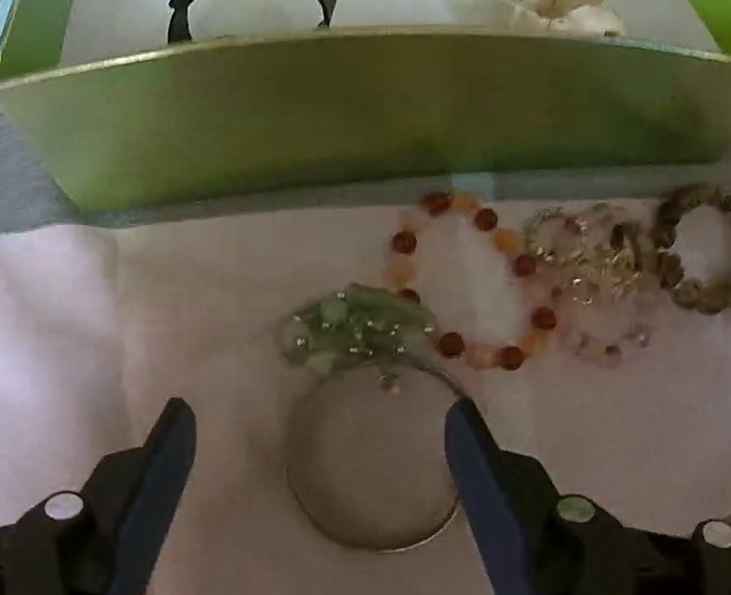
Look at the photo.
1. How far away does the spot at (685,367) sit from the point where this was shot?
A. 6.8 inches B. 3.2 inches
A
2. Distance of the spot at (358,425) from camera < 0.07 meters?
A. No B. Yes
A
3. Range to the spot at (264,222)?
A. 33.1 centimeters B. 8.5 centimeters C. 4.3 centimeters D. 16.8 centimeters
D
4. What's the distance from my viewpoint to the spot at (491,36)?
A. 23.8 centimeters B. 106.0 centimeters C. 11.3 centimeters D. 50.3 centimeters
C
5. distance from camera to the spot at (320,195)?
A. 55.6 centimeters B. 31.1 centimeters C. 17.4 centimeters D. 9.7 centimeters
C
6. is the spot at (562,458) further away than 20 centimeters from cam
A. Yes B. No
B
